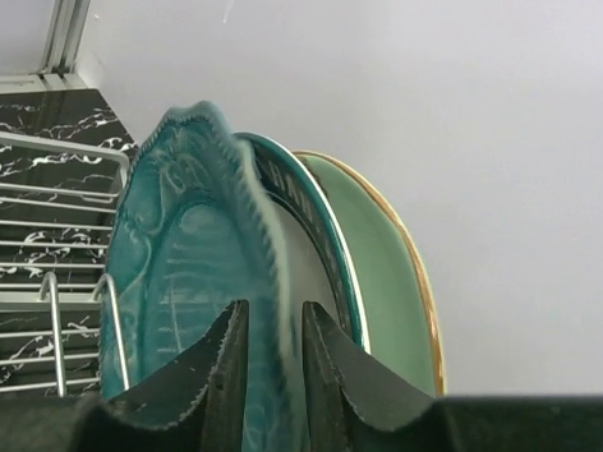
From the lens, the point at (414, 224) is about 45 centimeters away.
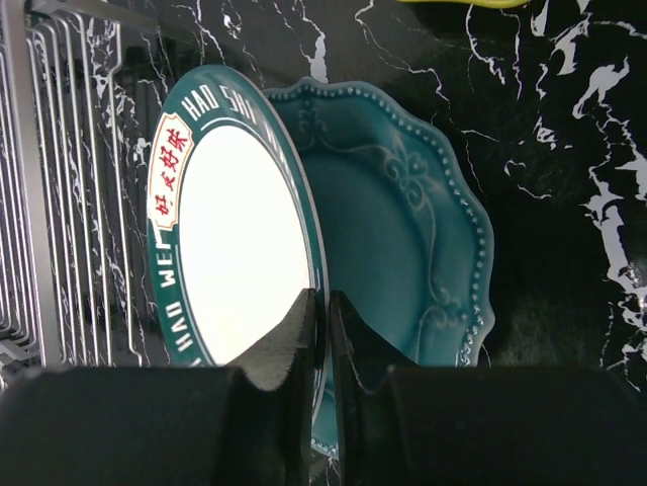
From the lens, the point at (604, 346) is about 16 centimeters away.
